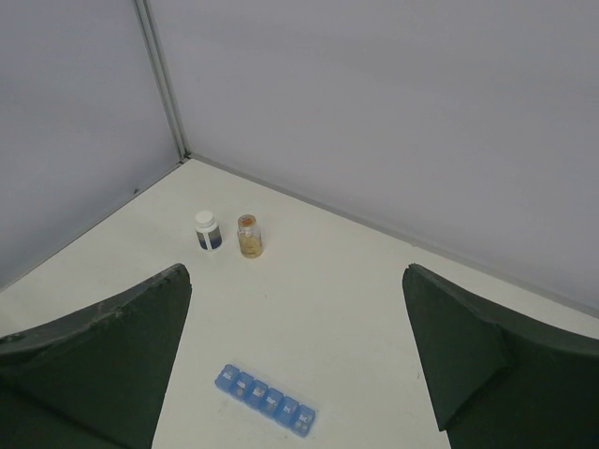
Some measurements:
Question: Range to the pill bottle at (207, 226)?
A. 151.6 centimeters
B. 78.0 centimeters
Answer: B

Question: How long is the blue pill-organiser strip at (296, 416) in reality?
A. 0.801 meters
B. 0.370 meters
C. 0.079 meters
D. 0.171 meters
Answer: D

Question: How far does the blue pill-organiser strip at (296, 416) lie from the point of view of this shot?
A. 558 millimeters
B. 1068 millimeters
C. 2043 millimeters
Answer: A

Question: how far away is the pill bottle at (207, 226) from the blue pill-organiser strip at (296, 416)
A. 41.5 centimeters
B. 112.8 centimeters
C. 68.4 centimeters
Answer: A

